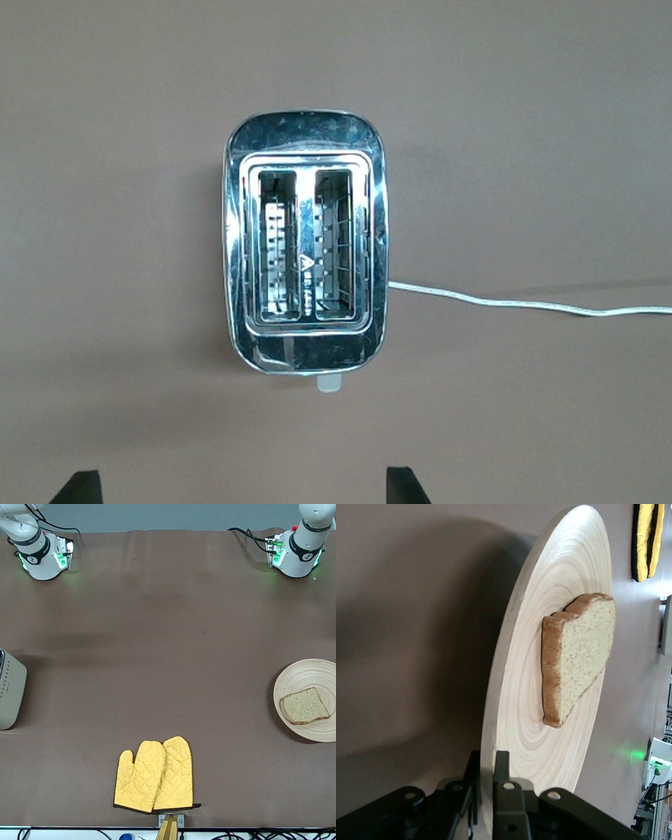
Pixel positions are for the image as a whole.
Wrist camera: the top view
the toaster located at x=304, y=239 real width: 0.156 m
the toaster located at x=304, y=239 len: 0.246 m
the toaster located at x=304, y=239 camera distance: 0.454 m
